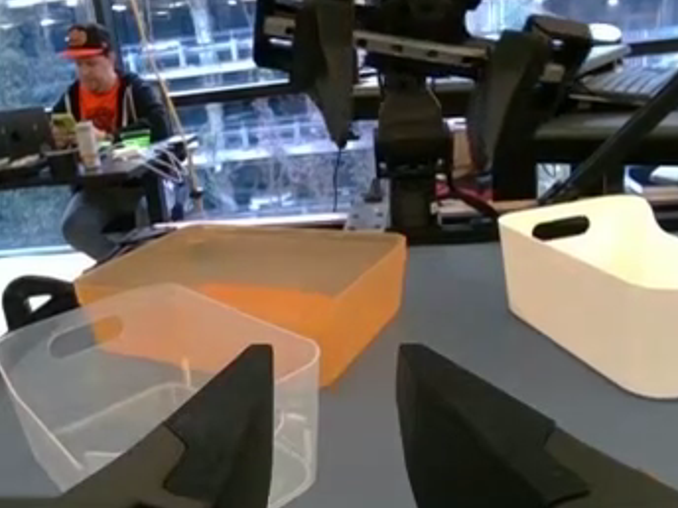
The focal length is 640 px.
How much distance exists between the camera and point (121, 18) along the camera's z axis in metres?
3.404

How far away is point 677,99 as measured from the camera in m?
0.719

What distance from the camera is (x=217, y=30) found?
342.7cm

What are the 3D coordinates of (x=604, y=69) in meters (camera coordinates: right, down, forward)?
(0.536, -0.376, 1.360)

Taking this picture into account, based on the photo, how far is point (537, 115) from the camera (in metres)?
0.380

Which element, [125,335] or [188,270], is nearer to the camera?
[125,335]

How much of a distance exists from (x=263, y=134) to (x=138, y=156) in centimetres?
137.3

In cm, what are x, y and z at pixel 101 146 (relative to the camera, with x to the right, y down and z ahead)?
(-87.8, -39.6, 227.7)

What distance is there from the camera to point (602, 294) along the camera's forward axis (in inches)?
17.67

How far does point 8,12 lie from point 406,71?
145.34 inches

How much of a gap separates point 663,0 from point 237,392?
161.84 inches

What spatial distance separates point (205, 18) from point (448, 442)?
3.653 metres

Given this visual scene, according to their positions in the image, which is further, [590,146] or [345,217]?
[590,146]

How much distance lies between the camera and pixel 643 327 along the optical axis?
1.402ft

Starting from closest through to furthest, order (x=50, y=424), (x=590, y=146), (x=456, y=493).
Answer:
(x=456, y=493)
(x=50, y=424)
(x=590, y=146)

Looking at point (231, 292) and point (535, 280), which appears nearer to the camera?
point (535, 280)

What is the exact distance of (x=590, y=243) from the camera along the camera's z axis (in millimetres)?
600

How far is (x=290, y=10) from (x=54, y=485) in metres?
0.320

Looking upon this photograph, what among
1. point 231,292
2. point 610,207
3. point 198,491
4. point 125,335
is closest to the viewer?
point 198,491

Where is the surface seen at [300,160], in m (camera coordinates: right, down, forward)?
(-0.222, -0.518, 3.545)

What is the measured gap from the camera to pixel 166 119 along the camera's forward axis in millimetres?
2803

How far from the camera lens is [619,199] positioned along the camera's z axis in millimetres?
596

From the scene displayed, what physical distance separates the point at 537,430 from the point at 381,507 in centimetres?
30.2
